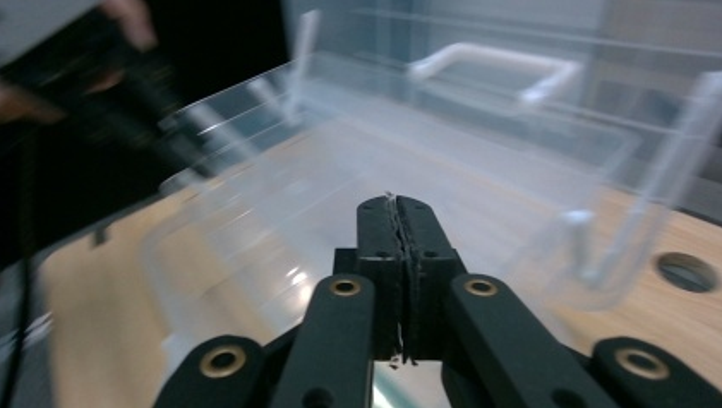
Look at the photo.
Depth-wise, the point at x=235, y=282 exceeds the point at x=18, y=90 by 21.8cm.
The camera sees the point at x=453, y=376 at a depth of 7.3cm.
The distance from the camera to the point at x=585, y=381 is 5.0cm.
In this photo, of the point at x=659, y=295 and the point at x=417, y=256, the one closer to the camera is the point at x=417, y=256.
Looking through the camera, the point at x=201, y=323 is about 37.9cm away.
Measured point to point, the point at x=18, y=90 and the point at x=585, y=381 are 27.6cm apart.
